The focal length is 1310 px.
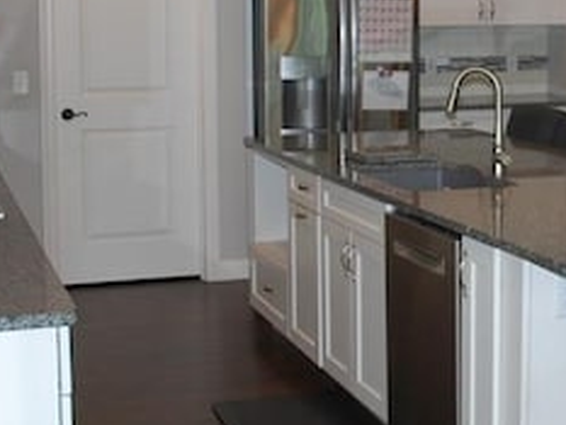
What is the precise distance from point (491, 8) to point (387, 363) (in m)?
3.99

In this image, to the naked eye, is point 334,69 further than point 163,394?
Yes

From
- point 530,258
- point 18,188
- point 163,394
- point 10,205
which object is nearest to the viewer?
point 530,258

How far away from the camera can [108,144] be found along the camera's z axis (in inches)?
280

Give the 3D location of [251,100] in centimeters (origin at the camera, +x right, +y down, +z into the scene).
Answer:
(-17, -60, 717)

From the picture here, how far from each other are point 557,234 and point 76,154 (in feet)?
13.3

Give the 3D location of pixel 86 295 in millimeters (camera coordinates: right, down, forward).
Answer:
(-981, 410, 6941)

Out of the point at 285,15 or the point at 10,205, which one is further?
the point at 285,15

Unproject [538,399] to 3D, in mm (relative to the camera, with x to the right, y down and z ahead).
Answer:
(664, 490, 3423)

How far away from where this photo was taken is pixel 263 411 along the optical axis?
4.89 metres

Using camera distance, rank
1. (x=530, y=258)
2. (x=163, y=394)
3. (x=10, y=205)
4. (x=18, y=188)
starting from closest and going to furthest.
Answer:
1. (x=530, y=258)
2. (x=10, y=205)
3. (x=163, y=394)
4. (x=18, y=188)

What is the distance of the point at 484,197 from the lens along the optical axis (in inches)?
162

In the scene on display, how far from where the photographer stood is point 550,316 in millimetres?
3399

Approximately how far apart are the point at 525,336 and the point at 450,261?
1.40ft

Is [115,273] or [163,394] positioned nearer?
[163,394]

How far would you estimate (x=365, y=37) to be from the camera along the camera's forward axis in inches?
279

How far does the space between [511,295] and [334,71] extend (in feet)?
12.2

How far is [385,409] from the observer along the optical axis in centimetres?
440

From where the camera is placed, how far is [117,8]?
703cm

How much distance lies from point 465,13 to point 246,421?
3.77 metres

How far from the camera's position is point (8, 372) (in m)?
2.85

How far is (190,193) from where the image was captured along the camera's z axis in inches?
285

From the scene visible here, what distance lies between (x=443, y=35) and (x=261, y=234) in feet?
7.29
